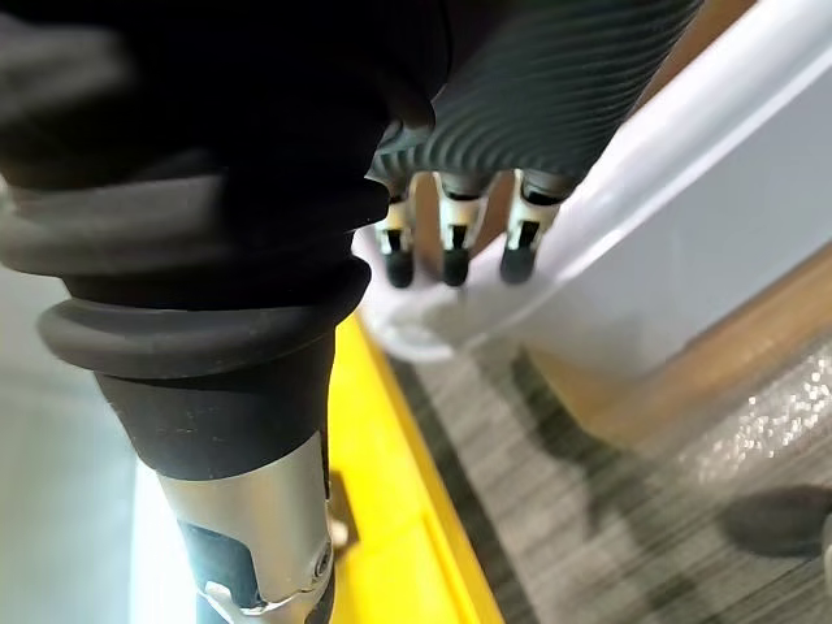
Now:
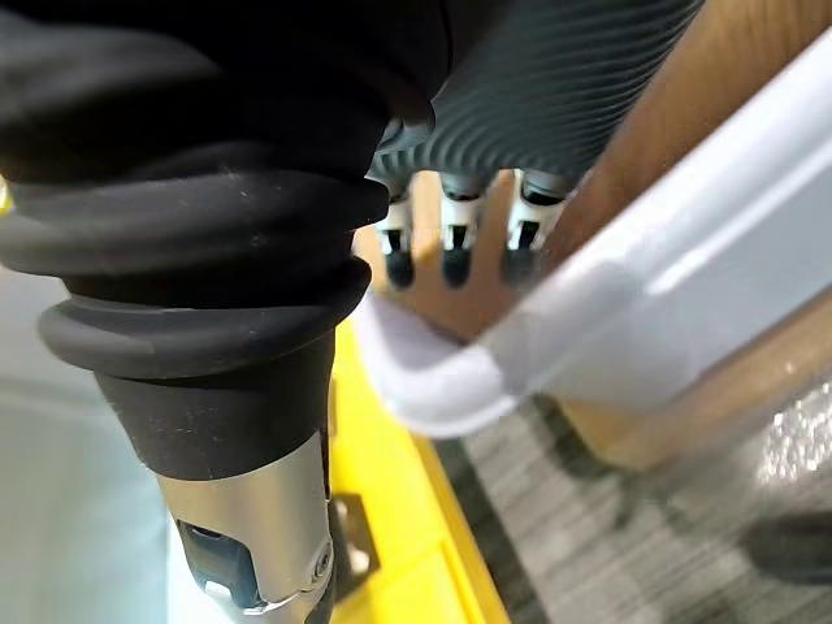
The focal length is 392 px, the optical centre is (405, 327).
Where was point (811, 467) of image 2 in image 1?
[785, 443]
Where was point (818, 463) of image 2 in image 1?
[791, 439]
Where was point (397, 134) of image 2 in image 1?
on the gripper
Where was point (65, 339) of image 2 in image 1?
on the gripper
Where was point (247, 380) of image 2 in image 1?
on the gripper
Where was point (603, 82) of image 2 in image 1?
on the gripper
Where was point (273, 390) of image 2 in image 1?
on the gripper
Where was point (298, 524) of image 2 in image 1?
on the gripper
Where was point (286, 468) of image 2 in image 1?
on the gripper
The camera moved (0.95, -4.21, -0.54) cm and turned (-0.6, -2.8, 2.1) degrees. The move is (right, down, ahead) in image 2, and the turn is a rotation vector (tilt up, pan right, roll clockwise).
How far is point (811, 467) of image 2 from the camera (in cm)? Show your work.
Same point in image 1: (785, 443)
Lens distortion: small
With the camera's turn undone = (785, 443) rotated by (0.6, 2.8, -2.1) degrees = (827, 429)
Parallax in y = 429 - 467 = -38 px
Pixels from centre = 429 - 327 = 102 px
Depth = (focal length × move down - pixels from centre × move ahead) / parallax = (392 × (-4.21) - 102 × (-0.54)) / (-38) = (-1650.32 - (-55.08)) / (-38) = -1595.24 / (-38) = 42.0 cm
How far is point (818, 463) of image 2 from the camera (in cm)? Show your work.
Same point in image 1: (791, 439)
Lens distortion: too large to triangulate
Depth by eye ≈ 41.1 cm
